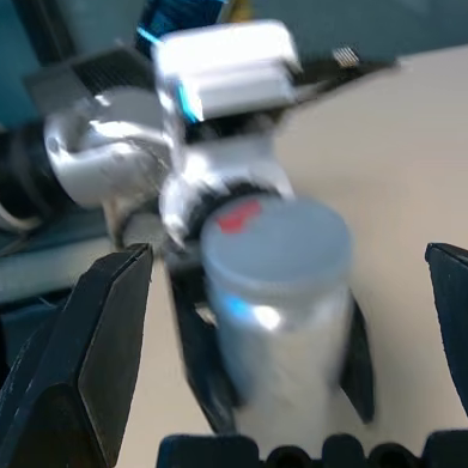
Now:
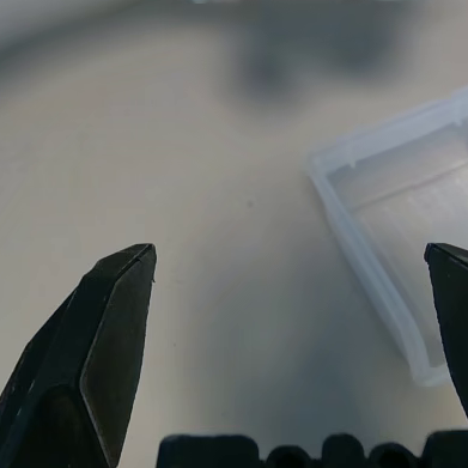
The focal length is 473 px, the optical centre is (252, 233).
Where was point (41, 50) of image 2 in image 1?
hidden
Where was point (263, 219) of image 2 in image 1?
out of view
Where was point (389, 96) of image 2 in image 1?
out of view
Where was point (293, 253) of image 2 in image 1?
out of view
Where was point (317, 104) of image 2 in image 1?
out of view
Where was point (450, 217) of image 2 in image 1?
out of view
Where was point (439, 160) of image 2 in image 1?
out of view
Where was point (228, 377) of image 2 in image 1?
out of view
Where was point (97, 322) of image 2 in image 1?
on the gripper
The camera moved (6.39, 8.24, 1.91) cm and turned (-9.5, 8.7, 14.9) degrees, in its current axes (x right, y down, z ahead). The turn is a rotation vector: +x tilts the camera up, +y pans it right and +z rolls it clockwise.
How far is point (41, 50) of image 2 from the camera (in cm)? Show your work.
Same point in image 1: hidden, so can't triangulate
Depth by eye ≈ 44.6 cm
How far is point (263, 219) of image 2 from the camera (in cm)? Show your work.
Same point in image 1: out of view, so can't triangulate
Depth by eye ≈ 25.9 cm
